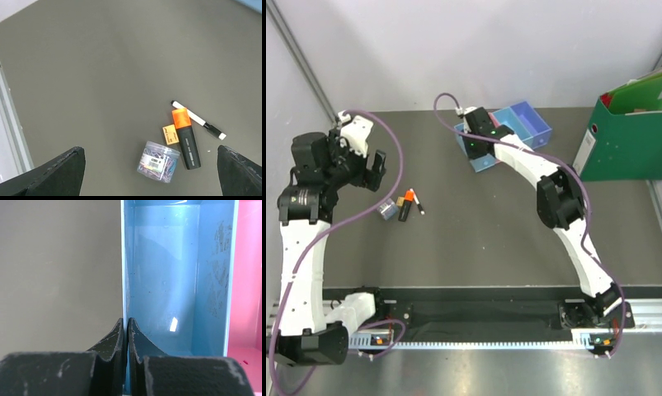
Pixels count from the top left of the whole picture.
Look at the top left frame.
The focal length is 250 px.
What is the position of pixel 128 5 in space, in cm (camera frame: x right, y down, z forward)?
(-0.5, -19.3, 54.7)

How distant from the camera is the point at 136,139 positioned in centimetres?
46.1

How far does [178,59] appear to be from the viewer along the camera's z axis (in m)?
0.484

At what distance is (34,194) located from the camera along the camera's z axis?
88 mm

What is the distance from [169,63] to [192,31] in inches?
2.98

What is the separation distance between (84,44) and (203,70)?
0.252 m

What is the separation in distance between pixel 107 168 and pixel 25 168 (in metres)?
0.192

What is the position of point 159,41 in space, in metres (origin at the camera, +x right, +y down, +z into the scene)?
(0.057, -0.111, 0.505)

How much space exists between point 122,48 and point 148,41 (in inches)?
2.12

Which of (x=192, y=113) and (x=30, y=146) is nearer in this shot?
(x=192, y=113)

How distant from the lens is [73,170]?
0.130 m

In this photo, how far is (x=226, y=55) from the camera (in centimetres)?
46.2

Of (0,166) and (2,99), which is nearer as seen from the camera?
(0,166)

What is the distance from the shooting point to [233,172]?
111 millimetres

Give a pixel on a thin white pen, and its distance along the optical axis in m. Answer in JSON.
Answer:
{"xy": [198, 120], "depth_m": 0.435}

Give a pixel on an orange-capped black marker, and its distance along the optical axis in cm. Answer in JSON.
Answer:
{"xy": [185, 140], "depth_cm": 42.1}

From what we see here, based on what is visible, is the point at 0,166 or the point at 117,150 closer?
the point at 117,150

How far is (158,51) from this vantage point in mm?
499

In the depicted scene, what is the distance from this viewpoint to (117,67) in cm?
51.3
